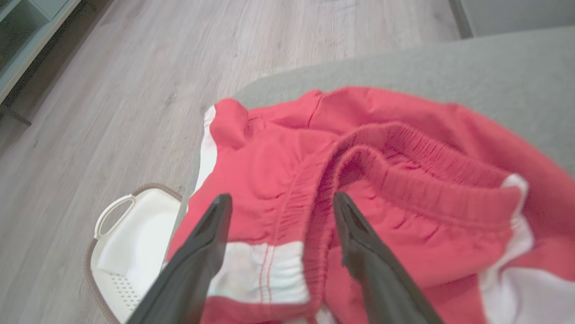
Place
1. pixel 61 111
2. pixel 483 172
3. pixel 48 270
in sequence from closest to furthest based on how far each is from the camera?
1. pixel 483 172
2. pixel 48 270
3. pixel 61 111

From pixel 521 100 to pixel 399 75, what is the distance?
98 mm

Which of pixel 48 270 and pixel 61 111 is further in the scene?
pixel 61 111

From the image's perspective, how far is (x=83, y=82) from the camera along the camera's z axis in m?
1.308

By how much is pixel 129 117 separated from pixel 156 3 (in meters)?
0.916

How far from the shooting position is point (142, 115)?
1005 millimetres

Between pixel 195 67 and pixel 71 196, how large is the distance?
27.13 inches

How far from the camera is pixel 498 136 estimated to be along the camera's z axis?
0.144 meters

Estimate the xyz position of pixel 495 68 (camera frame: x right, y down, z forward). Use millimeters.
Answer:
(175, -79, 216)

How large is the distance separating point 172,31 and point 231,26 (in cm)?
36.8

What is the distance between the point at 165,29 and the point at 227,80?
0.665m

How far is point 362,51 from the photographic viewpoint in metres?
0.816

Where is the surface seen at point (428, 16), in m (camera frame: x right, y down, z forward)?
(0.441, -0.452, 0.813)

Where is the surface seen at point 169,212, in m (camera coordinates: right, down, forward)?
(-0.272, 0.117, 0.569)

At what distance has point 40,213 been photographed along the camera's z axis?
35.17 inches

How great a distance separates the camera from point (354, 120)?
0.188 meters

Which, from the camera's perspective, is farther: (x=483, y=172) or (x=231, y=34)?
(x=231, y=34)

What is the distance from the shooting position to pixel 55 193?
3.041 ft

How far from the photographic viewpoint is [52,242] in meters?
0.799

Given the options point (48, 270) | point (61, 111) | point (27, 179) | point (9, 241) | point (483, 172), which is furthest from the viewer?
point (61, 111)

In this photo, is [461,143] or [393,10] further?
[393,10]

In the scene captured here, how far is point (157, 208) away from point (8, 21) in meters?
1.565

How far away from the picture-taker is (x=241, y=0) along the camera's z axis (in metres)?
1.224
